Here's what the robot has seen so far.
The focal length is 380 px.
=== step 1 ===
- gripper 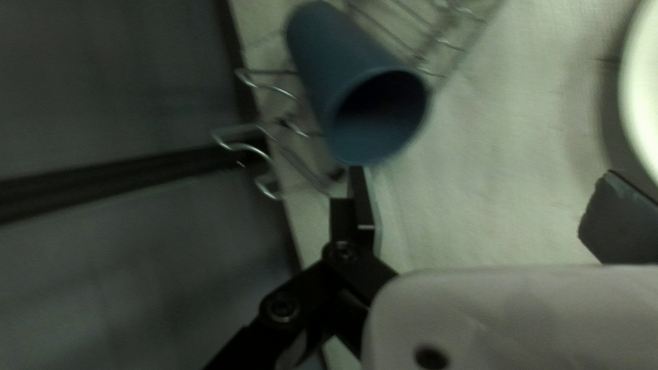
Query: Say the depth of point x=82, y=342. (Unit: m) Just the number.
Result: 0.360
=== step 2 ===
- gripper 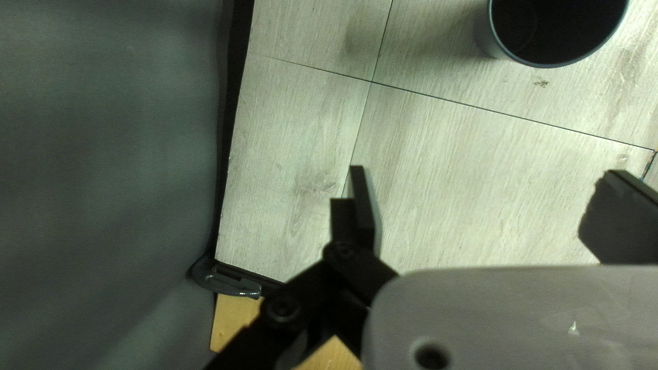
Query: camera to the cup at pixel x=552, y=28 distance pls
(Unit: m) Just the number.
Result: 0.354
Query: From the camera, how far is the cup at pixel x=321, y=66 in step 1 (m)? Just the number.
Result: 0.295
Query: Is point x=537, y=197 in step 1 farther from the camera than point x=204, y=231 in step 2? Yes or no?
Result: no
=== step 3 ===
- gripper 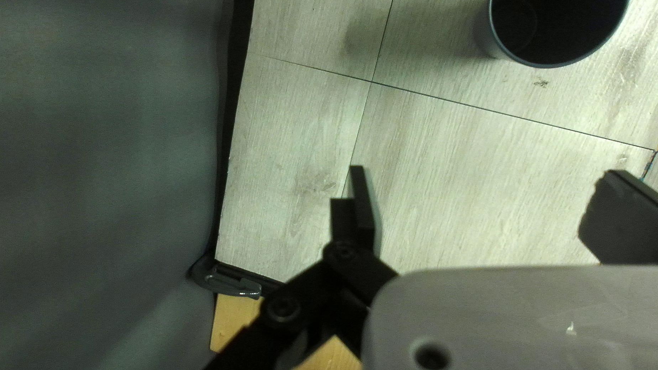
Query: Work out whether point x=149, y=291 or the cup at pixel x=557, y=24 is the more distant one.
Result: point x=149, y=291
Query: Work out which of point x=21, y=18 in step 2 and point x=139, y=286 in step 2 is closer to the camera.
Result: point x=21, y=18 in step 2
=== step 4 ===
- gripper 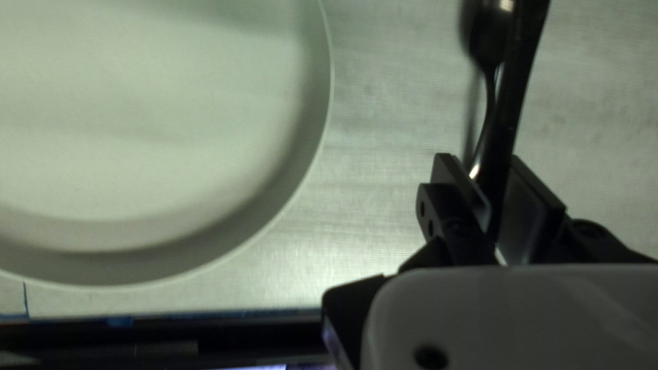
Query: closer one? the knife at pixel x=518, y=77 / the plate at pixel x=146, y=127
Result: knife
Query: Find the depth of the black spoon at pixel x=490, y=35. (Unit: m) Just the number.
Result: 0.246
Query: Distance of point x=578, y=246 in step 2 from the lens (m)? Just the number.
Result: 0.445
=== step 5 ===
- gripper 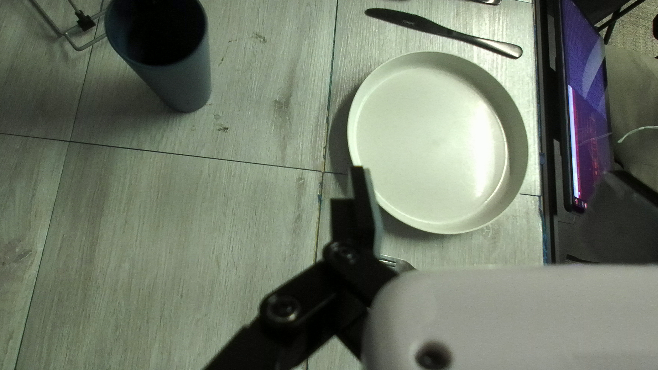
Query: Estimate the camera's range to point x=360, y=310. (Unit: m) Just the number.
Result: 0.109
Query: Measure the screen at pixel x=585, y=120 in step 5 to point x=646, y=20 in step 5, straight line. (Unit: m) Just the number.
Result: 1.675
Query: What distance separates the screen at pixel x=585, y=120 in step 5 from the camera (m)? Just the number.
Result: 0.593
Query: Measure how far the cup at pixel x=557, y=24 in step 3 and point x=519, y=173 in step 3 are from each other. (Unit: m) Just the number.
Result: 0.160
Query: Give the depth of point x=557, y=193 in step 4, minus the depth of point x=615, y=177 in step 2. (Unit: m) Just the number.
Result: 0.173
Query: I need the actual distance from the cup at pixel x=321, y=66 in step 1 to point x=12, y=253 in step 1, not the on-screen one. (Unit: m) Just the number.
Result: 0.318
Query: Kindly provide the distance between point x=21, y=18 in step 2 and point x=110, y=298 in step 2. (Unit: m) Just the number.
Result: 0.264
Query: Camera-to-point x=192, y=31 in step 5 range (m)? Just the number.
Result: 0.404
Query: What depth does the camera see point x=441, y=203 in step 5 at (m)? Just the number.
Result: 0.509
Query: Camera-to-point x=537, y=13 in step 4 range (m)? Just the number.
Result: 0.108
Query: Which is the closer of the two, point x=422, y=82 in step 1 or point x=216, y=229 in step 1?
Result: point x=422, y=82 in step 1
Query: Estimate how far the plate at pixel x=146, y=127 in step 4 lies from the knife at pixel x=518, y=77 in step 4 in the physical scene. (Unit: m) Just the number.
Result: 0.200
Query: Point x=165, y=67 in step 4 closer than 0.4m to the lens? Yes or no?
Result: yes
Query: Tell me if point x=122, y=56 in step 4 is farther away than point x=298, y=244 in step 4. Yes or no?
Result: no
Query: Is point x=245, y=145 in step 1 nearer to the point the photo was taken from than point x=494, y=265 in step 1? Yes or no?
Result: no
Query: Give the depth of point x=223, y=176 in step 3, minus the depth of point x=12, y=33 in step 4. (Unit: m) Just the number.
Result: 0.312
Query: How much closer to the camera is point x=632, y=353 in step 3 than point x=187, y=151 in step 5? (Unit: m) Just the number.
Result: 0.411
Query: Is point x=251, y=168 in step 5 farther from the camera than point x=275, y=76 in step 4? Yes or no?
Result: yes
